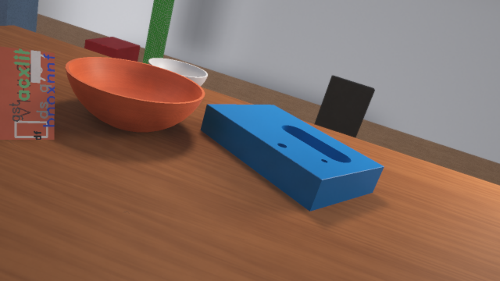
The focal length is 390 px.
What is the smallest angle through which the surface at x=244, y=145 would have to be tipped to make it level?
90 deg
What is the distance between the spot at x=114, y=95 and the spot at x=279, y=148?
16.7 cm
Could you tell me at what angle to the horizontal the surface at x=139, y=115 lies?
63 deg
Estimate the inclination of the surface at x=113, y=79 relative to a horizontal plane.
57 deg
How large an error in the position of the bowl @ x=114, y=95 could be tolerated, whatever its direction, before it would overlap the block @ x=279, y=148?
1.2 cm
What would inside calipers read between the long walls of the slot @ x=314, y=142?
3.2 cm
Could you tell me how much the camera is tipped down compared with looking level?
20 deg
